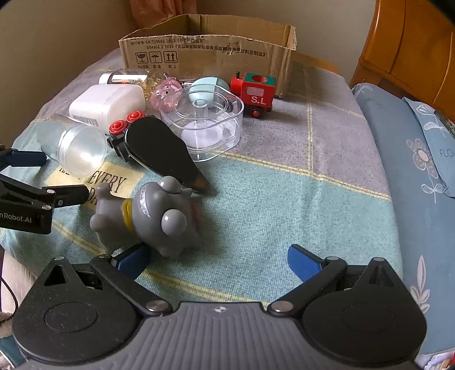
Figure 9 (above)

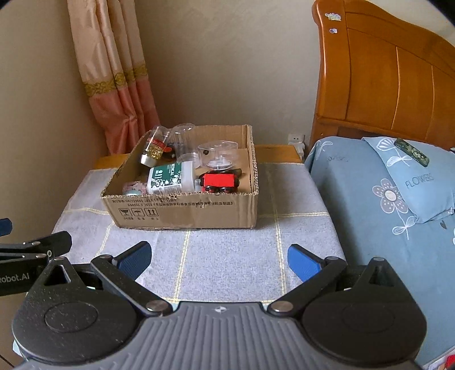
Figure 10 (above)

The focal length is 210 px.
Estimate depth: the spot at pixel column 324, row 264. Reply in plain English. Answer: I'd say 0.088 meters.
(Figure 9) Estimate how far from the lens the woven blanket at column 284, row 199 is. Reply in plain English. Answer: 0.176 meters or so.
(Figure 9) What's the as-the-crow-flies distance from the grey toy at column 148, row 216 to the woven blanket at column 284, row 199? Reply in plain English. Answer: Somewhere around 0.112 meters.
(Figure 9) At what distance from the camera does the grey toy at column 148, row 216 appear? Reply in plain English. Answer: The depth is 0.121 meters.
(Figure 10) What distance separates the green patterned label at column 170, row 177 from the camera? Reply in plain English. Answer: 0.354 meters or so.
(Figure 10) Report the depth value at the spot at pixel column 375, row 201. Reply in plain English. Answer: I'd estimate 0.492 meters.
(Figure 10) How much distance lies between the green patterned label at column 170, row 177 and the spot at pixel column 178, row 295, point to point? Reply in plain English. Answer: ~0.191 meters
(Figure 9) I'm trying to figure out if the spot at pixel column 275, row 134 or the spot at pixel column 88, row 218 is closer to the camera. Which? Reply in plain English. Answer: That's the spot at pixel column 88, row 218.
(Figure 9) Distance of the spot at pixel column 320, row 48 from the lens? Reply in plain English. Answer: Maybe 0.684 meters.
